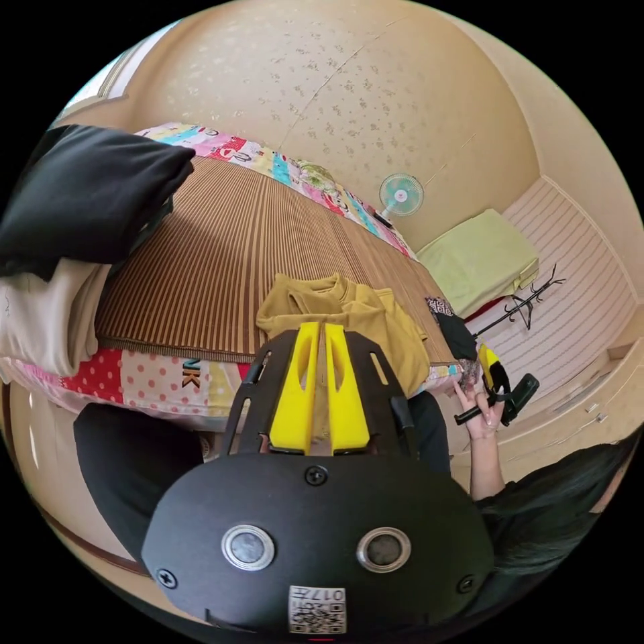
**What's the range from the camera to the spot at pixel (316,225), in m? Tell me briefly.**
Somewhere near 0.671 m.

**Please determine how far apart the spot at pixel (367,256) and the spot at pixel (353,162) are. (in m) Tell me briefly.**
Around 1.146 m, point to point.

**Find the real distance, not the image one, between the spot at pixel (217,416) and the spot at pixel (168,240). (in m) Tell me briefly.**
Looks like 0.321 m.

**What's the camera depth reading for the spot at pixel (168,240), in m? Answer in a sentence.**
Its depth is about 0.256 m.

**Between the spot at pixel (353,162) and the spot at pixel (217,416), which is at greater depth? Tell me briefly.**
Probably the spot at pixel (353,162).

